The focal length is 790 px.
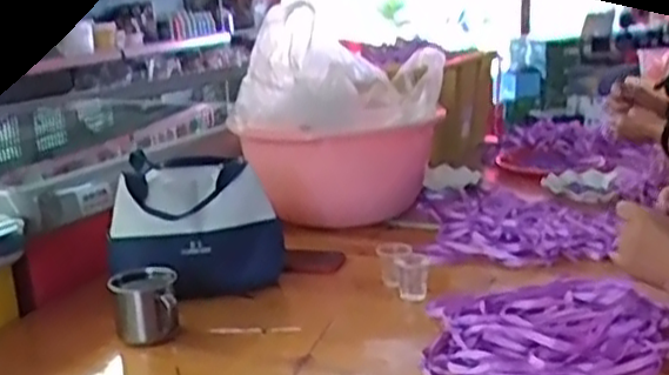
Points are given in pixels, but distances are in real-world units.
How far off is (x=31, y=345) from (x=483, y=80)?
58.26 inches

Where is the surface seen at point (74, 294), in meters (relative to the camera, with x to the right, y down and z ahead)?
(-0.397, 0.163, 1.183)

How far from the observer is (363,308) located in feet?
3.650

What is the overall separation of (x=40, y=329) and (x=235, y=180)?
1.102 feet

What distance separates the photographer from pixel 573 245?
1.234 meters

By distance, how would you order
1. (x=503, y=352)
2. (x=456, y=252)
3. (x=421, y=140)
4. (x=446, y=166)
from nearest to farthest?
(x=503, y=352) → (x=456, y=252) → (x=421, y=140) → (x=446, y=166)

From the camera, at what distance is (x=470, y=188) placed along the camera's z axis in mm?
1613

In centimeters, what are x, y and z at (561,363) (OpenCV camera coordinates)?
(23.8, 18.6, 83.1)

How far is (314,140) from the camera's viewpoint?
4.509ft

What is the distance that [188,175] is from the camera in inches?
43.71

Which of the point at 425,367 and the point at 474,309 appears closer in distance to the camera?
the point at 425,367

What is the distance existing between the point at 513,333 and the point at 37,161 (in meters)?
1.381

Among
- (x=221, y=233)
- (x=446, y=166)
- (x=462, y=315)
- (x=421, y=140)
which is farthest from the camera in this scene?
(x=446, y=166)

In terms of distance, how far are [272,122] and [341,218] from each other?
222 millimetres

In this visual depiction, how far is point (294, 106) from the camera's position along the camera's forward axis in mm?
1355

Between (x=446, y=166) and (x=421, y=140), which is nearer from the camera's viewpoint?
(x=421, y=140)

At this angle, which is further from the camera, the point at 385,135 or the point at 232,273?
the point at 385,135

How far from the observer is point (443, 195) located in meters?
1.617

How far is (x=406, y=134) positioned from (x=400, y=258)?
360 mm

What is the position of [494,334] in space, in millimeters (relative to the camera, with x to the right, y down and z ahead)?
(180, 165, 887)

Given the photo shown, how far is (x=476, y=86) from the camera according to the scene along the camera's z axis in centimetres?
210.9

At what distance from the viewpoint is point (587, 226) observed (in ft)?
4.314

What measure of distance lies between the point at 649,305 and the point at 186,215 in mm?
615
